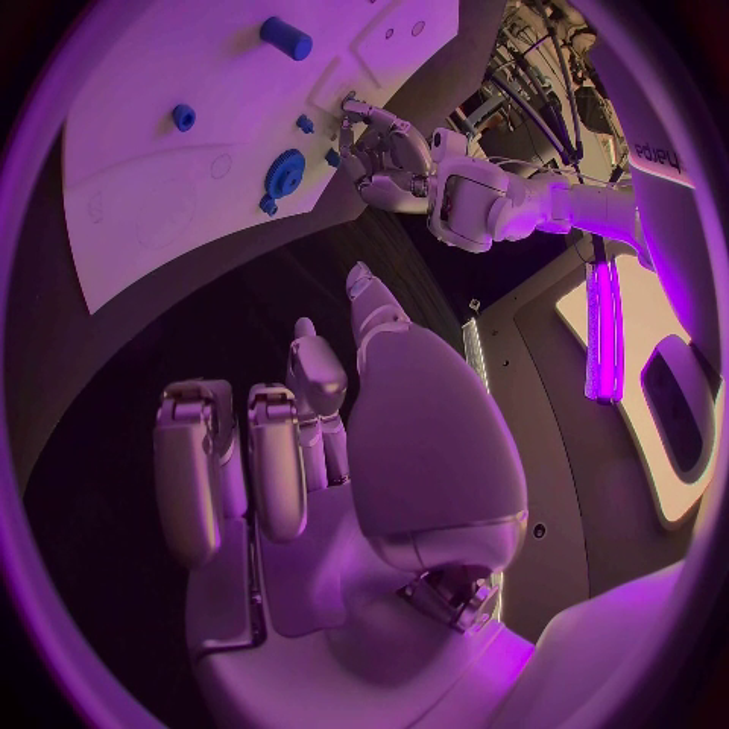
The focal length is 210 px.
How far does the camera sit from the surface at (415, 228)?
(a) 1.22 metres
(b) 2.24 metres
(b)
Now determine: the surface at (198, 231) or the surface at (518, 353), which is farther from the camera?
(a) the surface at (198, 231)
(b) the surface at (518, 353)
(b)
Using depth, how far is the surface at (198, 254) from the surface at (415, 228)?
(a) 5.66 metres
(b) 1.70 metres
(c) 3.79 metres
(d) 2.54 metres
(d)
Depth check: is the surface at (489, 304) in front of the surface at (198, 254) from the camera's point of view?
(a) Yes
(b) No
(b)
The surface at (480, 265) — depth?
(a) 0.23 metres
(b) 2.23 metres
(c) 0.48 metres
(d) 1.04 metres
(b)
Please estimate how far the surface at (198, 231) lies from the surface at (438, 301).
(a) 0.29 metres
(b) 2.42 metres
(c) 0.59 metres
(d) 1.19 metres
(b)
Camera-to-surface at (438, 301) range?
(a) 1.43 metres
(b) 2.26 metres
(b)
